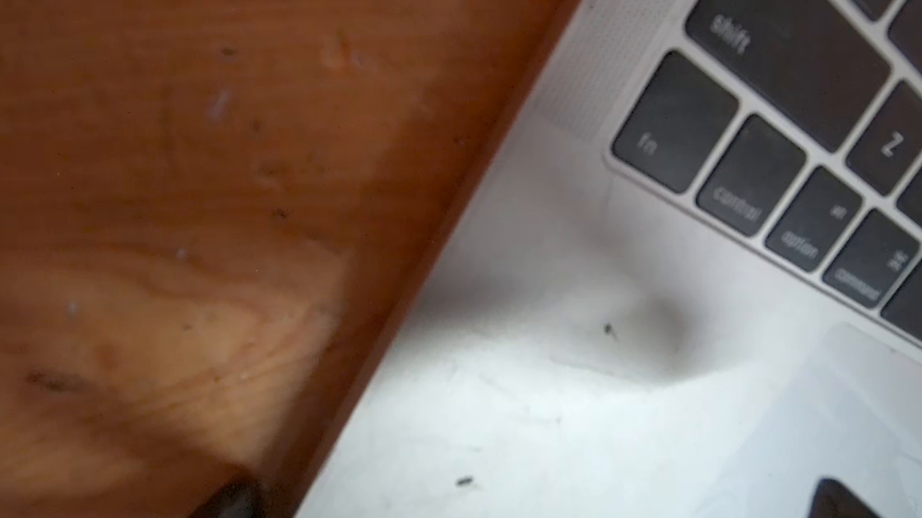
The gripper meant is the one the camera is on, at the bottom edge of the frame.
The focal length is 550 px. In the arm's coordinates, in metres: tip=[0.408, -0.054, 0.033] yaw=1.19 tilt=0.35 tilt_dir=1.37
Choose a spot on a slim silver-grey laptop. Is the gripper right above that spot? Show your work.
Slim silver-grey laptop: pixel (882, 224)
Where the gripper would land: (514, 476)
Gap right in the picture ≈ 0.075 m
Gap up in the picture ≈ 0.036 m
Picture right, in the arm's axes = (cos(yaw), sin(yaw)) = (cos(1.19), sin(1.19)) = (0.372, 0.928)
Picture up, in the arm's axes = (-sin(yaw), cos(yaw)) = (-0.928, 0.372)
Move = gap right * picture right + gap up * picture up = 0.075 * (0.372, 0.928) + 0.036 * (-0.928, 0.372) = (-0.006, 0.083) m
Goal = tip + move = (0.408, -0.054) + (-0.006, 0.083) = (0.402, 0.029) m
Length of the move = sqrt((-0.006)^2 + 0.083^2) = 0.083 m
Lined up (within 0.02 m)? 0.083 >= 0.02, so no
